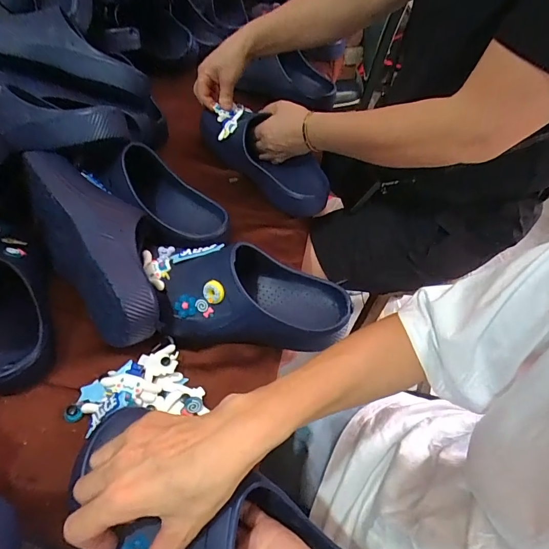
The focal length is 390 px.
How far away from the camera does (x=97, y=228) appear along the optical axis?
1.406 ft

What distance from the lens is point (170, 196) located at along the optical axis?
1.805 ft

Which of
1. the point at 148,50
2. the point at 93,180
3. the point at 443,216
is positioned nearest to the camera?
the point at 93,180

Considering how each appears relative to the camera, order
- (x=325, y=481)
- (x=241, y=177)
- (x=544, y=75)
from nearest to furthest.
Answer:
(x=544, y=75) → (x=325, y=481) → (x=241, y=177)

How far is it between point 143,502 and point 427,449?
33.5 cm

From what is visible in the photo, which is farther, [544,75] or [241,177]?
[241,177]

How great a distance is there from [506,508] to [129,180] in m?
0.523

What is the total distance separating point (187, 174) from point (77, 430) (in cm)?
47.7

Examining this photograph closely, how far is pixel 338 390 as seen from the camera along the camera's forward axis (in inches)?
12.07

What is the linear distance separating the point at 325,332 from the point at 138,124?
0.481m

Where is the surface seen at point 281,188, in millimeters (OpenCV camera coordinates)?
(11, -132, 595)

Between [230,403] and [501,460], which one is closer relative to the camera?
[230,403]

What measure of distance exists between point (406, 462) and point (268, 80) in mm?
752

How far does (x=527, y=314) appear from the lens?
28.2 centimetres

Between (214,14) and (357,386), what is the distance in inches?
44.24

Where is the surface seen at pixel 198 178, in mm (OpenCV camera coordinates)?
(-139, -174, 707)

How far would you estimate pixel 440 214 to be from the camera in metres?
0.593

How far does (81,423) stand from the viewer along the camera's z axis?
0.401m

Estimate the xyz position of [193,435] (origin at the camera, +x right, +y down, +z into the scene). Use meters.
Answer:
(-0.054, 0.108, 0.261)

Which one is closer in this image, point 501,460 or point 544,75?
point 501,460

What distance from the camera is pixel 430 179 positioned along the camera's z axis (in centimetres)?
58.2

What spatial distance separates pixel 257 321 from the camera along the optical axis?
1.398 ft

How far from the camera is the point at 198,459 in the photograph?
249 millimetres
